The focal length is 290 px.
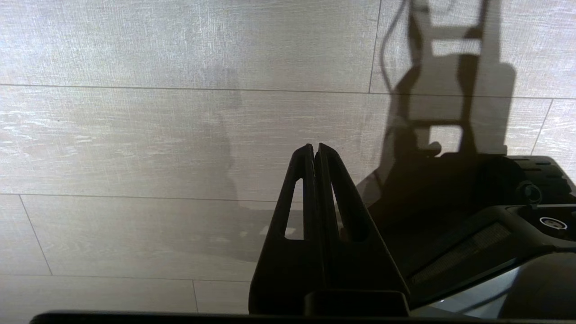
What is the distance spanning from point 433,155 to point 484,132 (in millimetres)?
85

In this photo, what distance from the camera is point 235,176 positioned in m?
0.51

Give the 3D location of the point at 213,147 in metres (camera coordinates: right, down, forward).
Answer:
(-0.124, -0.027, 0.485)

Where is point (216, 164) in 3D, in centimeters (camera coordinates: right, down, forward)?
(-12.3, 0.1, 49.7)

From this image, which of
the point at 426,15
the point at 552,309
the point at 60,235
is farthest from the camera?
the point at 60,235

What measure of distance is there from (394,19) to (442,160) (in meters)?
0.24

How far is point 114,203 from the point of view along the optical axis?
533mm

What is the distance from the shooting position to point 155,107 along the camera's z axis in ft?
1.51

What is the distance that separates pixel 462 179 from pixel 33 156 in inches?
29.07

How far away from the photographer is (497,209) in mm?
328

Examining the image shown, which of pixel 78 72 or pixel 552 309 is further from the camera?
pixel 78 72

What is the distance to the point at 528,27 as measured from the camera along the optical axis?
1.325 feet

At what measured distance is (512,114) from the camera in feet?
1.49

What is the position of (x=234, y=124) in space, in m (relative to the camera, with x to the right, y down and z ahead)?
(-0.087, -0.063, 0.468)

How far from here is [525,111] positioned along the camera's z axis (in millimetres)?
452

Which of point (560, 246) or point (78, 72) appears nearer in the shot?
point (560, 246)

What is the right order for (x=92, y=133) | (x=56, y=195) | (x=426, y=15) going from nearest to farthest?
(x=426, y=15), (x=92, y=133), (x=56, y=195)

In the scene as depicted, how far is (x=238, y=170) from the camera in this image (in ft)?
1.64

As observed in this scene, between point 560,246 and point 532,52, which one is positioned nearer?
point 560,246

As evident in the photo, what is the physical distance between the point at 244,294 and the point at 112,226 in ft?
0.97

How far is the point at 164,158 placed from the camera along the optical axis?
49.4 cm

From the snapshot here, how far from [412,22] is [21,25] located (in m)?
0.55

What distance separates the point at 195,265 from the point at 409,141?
0.47m
